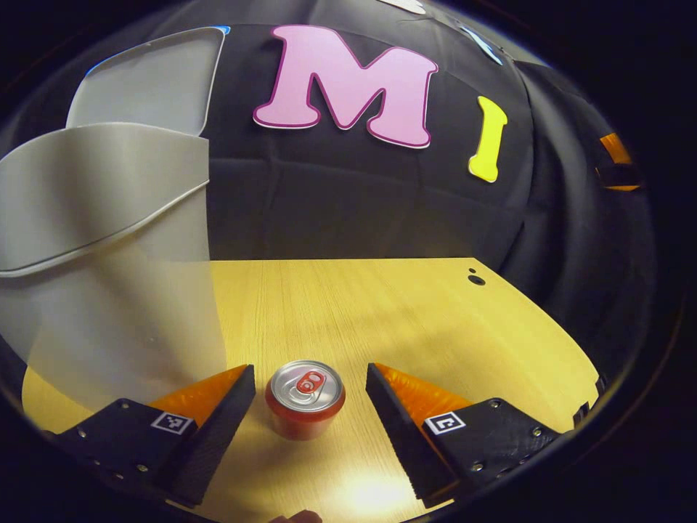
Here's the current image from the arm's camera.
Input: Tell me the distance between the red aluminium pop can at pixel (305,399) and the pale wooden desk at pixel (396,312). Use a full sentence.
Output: Going straight from the red aluminium pop can at pixel (305,399) to the pale wooden desk at pixel (396,312) covers 31.4 cm.
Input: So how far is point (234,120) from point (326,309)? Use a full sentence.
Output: From point (234,120) to point (326,309) it is 41.8 cm.
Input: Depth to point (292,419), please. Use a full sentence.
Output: In this image, the depth of point (292,419) is roughly 12.4 cm.
